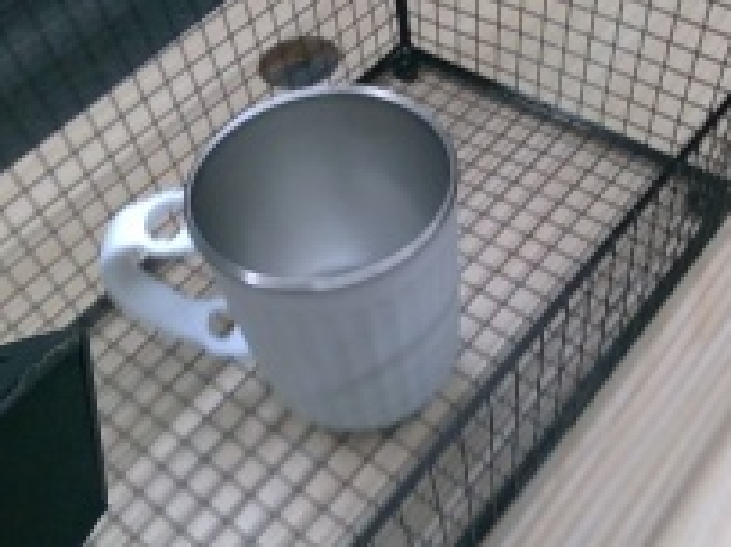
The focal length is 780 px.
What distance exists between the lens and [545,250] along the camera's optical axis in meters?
0.358

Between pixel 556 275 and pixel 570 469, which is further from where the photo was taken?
pixel 556 275

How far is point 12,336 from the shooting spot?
377 mm

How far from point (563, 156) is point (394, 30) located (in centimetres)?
14.2

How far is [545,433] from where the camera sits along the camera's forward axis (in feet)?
0.977

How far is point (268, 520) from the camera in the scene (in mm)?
299

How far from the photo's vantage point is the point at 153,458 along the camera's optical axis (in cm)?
32.3

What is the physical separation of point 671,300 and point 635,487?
0.090 meters

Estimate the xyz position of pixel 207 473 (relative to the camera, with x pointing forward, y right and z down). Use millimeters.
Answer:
(315, -63, 81)

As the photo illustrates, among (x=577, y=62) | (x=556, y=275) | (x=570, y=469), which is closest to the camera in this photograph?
(x=570, y=469)

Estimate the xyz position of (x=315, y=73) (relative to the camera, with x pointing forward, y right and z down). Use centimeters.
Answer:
(46.7, -2.9, -11.6)

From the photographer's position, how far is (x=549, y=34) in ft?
1.483

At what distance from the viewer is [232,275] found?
0.779 ft

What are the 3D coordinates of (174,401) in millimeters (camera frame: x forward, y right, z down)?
(338, -81, 55)

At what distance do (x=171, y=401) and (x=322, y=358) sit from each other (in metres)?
0.108

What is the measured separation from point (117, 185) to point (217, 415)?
0.162m

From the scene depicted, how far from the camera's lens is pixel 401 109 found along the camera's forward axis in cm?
27.1

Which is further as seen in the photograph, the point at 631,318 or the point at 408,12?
the point at 408,12

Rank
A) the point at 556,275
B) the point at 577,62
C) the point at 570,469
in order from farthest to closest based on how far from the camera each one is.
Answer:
the point at 577,62 → the point at 556,275 → the point at 570,469

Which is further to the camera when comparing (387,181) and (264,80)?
(264,80)

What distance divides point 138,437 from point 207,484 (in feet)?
0.131

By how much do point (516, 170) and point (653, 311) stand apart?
10.6cm

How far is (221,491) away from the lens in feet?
1.014
